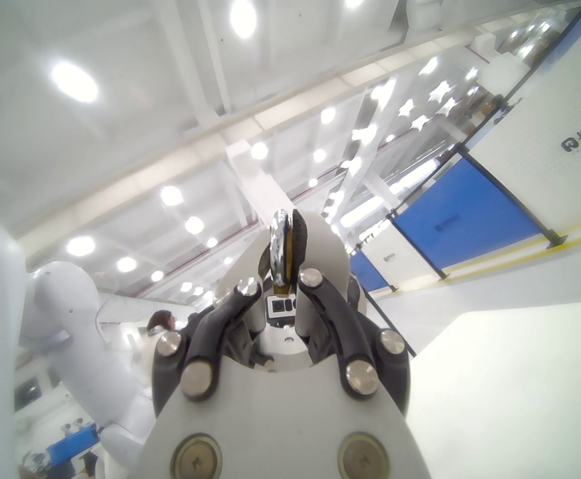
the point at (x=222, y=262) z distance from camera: 700 centimetres
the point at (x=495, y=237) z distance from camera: 208 centimetres
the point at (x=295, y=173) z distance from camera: 575 centimetres
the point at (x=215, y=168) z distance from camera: 444 centimetres
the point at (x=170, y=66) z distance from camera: 310 centimetres
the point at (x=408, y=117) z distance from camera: 606 centimetres
